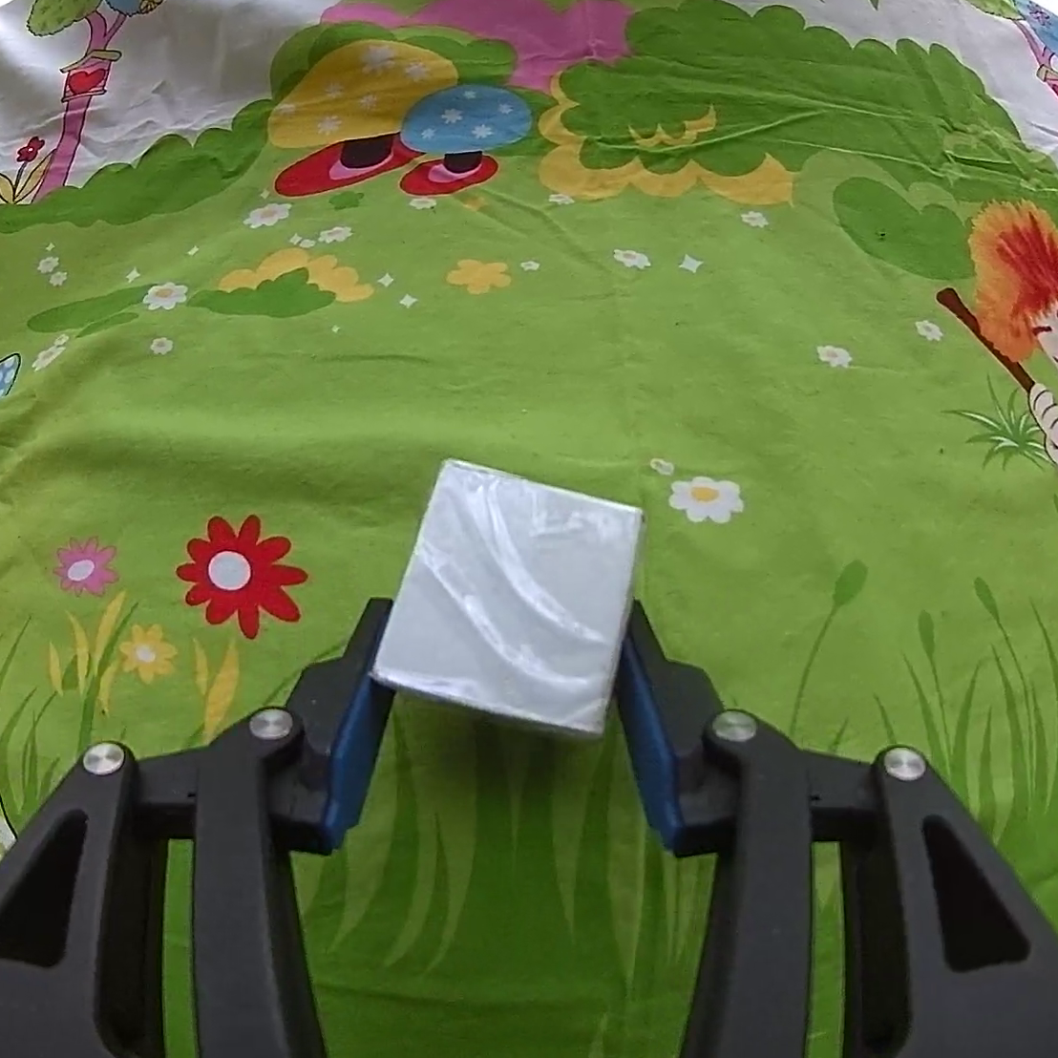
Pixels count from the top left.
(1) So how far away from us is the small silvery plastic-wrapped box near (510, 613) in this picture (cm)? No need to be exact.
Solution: About 10 centimeters
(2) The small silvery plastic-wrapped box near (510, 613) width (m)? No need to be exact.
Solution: About 0.04 meters
